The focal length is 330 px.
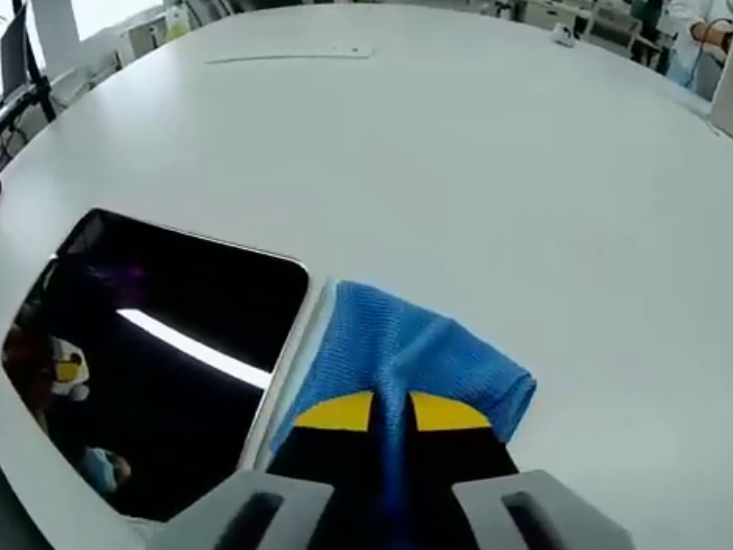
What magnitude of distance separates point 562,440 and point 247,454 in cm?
13.1

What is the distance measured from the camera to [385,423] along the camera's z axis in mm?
102

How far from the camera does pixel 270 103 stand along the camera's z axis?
0.29m

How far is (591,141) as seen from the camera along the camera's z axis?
250 millimetres

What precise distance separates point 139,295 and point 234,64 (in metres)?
0.42

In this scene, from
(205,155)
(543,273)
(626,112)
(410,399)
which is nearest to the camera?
(410,399)

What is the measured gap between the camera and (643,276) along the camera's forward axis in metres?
0.16

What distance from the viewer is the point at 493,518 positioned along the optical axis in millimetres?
49

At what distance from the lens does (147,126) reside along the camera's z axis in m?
0.29

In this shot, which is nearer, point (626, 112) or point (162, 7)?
point (626, 112)

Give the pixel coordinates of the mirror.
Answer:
(155, 345)

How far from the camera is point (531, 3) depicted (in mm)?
1543

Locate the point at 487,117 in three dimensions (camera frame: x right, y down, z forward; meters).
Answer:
(0.111, -0.143, 0.263)

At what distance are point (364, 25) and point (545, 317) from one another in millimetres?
637

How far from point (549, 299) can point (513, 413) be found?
0.07 meters

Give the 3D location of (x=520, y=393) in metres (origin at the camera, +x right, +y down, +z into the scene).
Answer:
(0.057, 0.045, 0.108)

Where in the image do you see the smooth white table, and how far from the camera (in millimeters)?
[512,165], 218 millimeters

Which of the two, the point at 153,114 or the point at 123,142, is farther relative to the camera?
the point at 153,114

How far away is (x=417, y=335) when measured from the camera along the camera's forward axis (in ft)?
0.39
